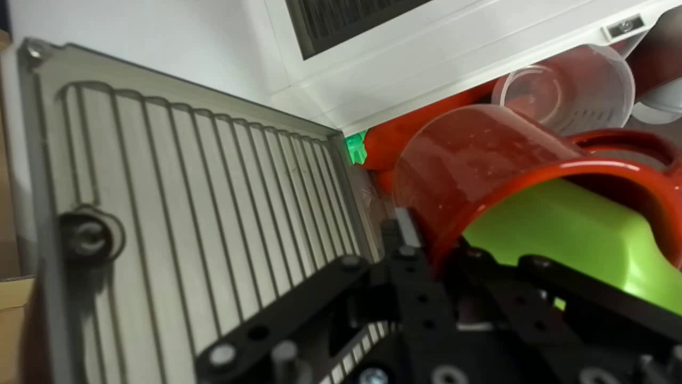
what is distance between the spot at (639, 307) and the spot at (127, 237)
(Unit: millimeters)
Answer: 152 millimeters.
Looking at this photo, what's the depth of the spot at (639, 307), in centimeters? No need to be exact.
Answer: 10 centimeters.
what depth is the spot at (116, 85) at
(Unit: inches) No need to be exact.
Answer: 6 inches.
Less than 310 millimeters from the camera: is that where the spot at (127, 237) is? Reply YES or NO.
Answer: YES.
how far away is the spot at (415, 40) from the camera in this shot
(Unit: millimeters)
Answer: 274 millimeters.
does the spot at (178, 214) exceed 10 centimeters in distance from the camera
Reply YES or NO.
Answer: YES.
